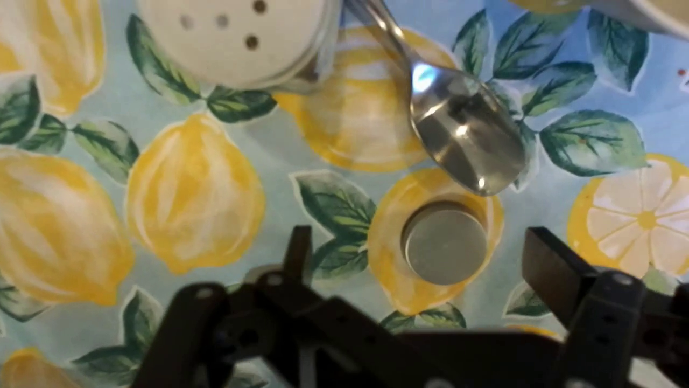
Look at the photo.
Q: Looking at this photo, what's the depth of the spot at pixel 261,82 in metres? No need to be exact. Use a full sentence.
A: In this image, the depth of the spot at pixel 261,82 is roughly 0.09 metres.
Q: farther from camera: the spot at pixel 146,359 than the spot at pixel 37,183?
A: No.
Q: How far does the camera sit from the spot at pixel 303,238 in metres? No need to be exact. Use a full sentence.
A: The picture puts the spot at pixel 303,238 at a depth of 0.14 metres.
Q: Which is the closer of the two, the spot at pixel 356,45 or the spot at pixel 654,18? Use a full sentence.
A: Looking at the spot at pixel 356,45 and the spot at pixel 654,18, the camera sits closer to the spot at pixel 654,18.
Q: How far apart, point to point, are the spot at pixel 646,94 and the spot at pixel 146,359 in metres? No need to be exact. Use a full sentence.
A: A straight line from the spot at pixel 646,94 to the spot at pixel 146,359 would be 0.23 metres long.
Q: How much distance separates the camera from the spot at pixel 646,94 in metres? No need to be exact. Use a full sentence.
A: The spot at pixel 646,94 lies at roughly 0.19 metres from the camera.
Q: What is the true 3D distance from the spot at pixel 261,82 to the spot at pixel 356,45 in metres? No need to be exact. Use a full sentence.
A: The estimated distance from the spot at pixel 356,45 to the spot at pixel 261,82 is 0.10 metres.
